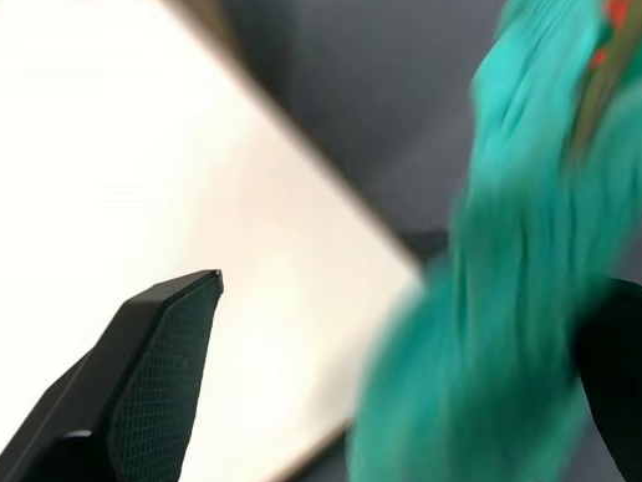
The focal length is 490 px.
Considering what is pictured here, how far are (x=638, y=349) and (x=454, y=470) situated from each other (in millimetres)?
38

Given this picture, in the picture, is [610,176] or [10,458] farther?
[610,176]

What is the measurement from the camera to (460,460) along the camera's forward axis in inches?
3.43

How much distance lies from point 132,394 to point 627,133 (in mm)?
88

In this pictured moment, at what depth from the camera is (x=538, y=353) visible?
0.274 feet

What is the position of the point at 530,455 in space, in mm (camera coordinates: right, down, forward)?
(38, 39, 88)

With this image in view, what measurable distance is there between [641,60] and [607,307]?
4.3 centimetres

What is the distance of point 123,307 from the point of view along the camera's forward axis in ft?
0.263

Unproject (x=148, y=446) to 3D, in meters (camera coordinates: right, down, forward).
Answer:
(-0.024, 0.029, 0.069)

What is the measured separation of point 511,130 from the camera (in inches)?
3.47

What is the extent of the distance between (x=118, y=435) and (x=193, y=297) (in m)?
0.030

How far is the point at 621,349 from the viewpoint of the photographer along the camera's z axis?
7.6 centimetres

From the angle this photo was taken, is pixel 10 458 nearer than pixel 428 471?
Yes

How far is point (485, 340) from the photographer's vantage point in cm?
8.4

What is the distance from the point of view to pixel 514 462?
0.288ft

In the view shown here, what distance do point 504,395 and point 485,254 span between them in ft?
0.083

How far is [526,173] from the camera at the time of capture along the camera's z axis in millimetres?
84

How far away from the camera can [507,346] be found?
0.274 ft

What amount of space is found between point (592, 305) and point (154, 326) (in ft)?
0.233

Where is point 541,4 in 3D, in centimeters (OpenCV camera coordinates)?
(4.3, -4.6, 9.3)
